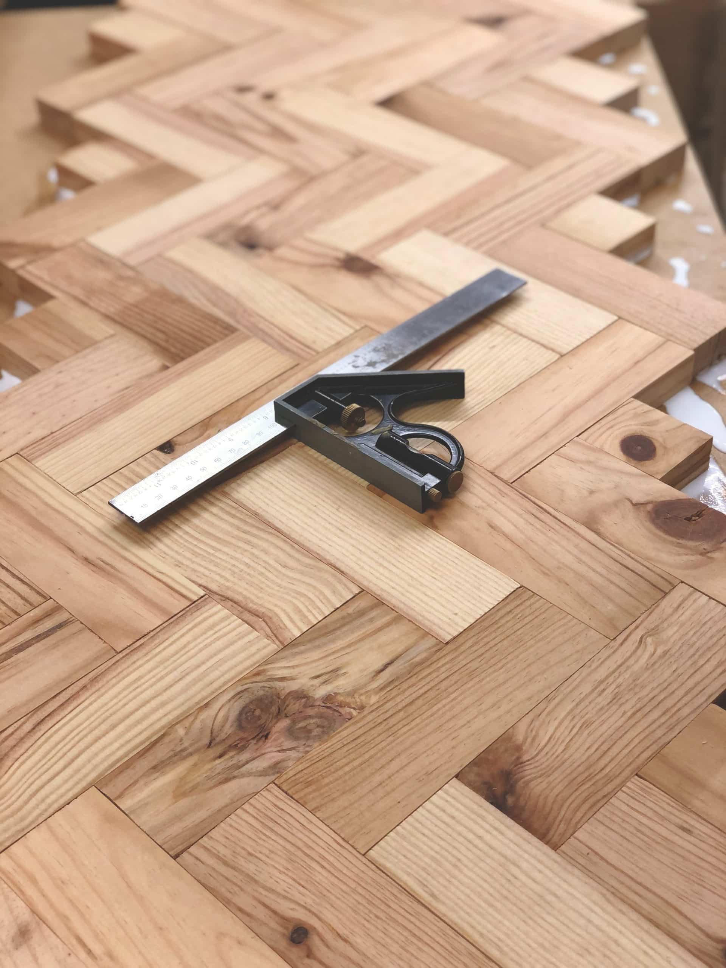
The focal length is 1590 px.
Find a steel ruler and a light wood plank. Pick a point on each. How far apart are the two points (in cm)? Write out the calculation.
Steel ruler: at (262, 417), depth: about 92.7 cm
Light wood plank: at (266, 721), depth: about 78.5 cm
Gap across the image: about 15.6 cm
Depth gap = 92.7 - 78.5 = 14.2 cm
Total distance = sqrt(gap across the image^2 + depth gap^2) = sqrt(15.6^2 + 14.2^2) = 21.1 cm
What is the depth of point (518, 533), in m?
0.861
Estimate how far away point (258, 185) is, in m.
1.140
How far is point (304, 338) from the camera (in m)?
0.990
